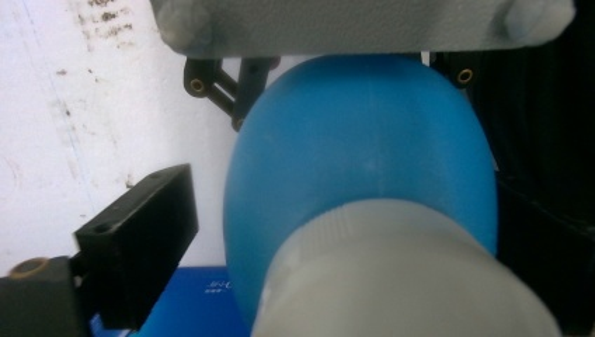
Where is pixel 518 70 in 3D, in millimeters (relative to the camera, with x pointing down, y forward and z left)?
(-88, 271, -198)

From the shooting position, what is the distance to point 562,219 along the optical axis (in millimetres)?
67

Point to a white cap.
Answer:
(393,280)

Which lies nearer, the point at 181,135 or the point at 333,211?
the point at 333,211

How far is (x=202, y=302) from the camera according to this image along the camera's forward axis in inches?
9.63

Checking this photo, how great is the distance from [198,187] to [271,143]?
212 millimetres

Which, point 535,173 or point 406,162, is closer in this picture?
point 406,162

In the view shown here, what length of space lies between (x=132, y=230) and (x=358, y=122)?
5.8 cm

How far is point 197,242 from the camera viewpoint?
0.923ft

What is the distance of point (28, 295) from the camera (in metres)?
0.056

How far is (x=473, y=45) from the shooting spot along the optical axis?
6.9 centimetres

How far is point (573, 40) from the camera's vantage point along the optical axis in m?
0.232

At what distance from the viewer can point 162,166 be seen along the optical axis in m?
0.260

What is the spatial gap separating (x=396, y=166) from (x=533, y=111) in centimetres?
28.1

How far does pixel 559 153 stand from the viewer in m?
0.263

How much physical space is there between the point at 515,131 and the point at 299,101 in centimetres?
29.9

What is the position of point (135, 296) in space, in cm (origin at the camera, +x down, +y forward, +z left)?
(3.1, 7.3, 3.9)

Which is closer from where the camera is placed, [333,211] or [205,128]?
[333,211]
